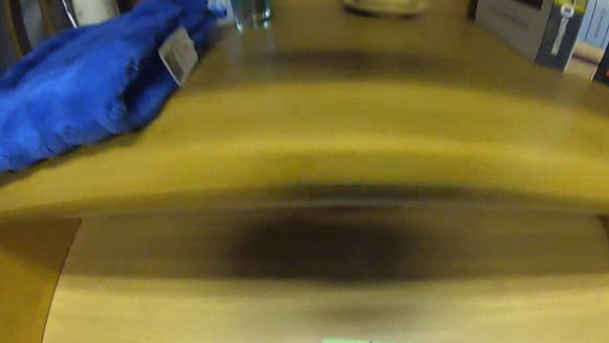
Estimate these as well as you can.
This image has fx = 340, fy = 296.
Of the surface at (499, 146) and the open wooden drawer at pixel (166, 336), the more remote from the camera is the open wooden drawer at pixel (166, 336).
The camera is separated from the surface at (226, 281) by 21.8cm.
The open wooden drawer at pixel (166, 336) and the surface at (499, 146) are 23.9cm apart.
